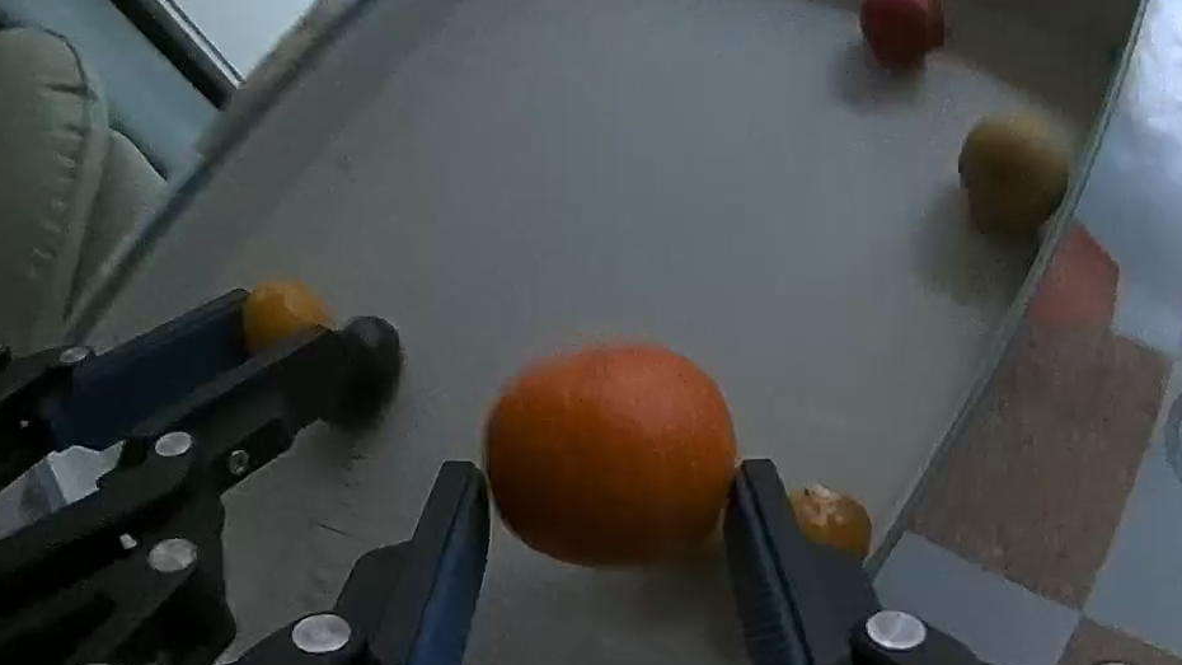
> Which should a helper touch first if told to work through the objects from right to left in this photo, the dark fruit at (x=374, y=369) or the large orange at (x=611, y=454)?
The large orange
> Would turning the camera right swing it away from or toward the dark fruit at (x=374, y=369)?
Away from
